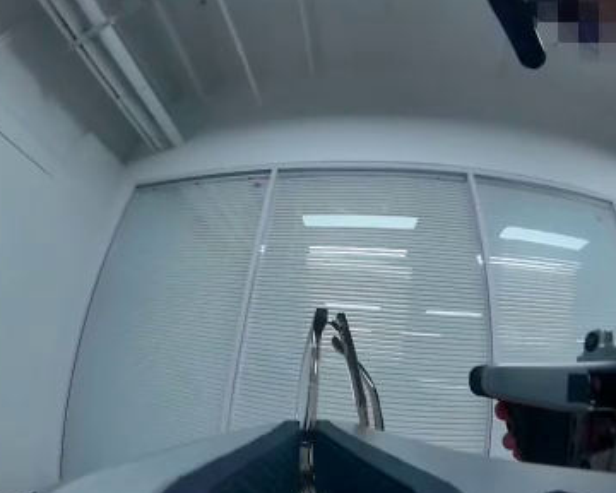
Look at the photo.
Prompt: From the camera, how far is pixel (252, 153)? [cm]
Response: Around 165.5 cm.

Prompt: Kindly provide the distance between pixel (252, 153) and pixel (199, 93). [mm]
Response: Roughly 971 mm in a straight line.

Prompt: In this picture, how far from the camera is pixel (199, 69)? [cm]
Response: About 195.9 cm from the camera.

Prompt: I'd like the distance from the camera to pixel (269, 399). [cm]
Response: Close to 93.0 cm.

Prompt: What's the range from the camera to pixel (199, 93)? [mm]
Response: Roughly 2013 mm.

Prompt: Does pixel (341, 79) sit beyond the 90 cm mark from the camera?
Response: yes

